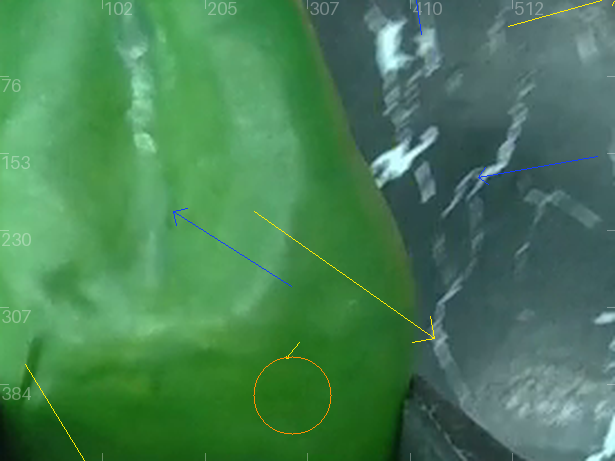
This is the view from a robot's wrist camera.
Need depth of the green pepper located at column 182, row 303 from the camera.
approximately 12 cm

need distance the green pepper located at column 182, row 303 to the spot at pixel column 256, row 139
approximately 2 cm

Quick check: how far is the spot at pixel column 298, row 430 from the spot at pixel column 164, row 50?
approximately 5 cm

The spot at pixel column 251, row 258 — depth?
approximately 12 cm

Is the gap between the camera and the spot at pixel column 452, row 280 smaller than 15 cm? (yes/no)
no

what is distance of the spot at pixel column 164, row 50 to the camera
approximately 13 cm

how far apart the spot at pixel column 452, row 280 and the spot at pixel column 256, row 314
approximately 23 cm

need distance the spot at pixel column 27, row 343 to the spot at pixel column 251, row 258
approximately 3 cm

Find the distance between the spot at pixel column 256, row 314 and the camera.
approximately 12 cm

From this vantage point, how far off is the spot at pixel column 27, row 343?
approximately 12 cm

